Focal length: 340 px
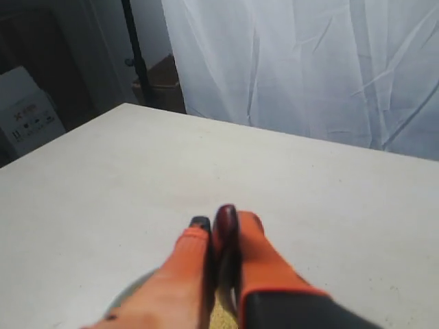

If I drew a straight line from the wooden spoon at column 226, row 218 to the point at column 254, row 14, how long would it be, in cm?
59.1

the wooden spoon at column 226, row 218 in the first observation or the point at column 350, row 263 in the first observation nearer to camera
wooden spoon at column 226, row 218 in the first observation

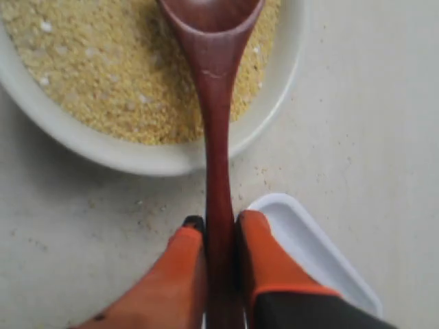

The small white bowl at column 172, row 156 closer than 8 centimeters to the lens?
No.

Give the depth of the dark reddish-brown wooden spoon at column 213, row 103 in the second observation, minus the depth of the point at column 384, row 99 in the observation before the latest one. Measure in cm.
-45.3

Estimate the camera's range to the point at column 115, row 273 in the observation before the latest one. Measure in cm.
36.4

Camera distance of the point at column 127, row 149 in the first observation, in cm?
59.9

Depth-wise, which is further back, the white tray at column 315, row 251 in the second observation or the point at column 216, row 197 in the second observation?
white tray at column 315, row 251 in the second observation

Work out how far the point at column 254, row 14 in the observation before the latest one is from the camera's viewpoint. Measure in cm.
62.1

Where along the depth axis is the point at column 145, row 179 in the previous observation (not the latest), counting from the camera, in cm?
50.9

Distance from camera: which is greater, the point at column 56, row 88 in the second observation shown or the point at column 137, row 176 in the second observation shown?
point at column 137, row 176 in the second observation shown

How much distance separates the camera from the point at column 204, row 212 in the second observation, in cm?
20.7

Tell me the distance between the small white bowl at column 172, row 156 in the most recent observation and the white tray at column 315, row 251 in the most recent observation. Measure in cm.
16.4

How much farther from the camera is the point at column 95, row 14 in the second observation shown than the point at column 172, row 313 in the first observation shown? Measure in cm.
5.9

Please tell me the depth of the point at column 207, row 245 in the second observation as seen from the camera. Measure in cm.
10.4

